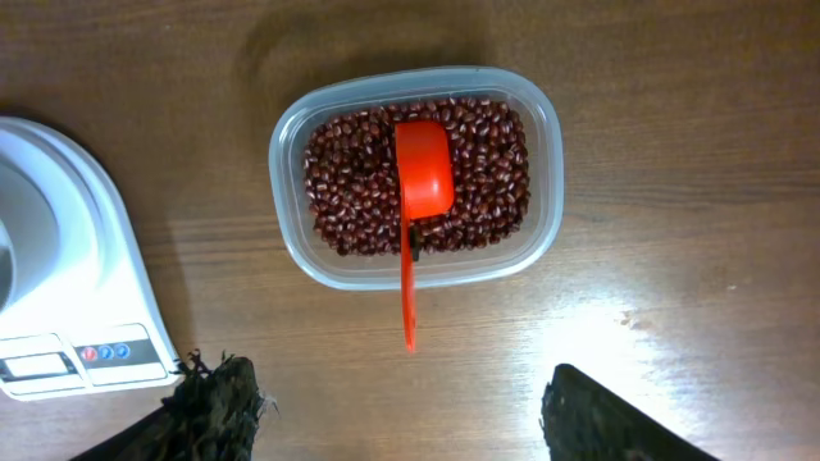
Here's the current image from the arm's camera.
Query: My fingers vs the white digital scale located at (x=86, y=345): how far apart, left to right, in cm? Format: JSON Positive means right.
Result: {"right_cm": -25.6}
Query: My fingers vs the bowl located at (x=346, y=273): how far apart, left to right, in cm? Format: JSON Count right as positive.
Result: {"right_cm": -3.7}
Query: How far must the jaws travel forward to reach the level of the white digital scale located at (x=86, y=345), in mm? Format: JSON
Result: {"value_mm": 187}
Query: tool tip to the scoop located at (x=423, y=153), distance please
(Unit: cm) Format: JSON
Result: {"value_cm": 15.7}
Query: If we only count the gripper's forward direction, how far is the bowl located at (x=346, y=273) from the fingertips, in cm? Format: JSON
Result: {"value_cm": 14.7}
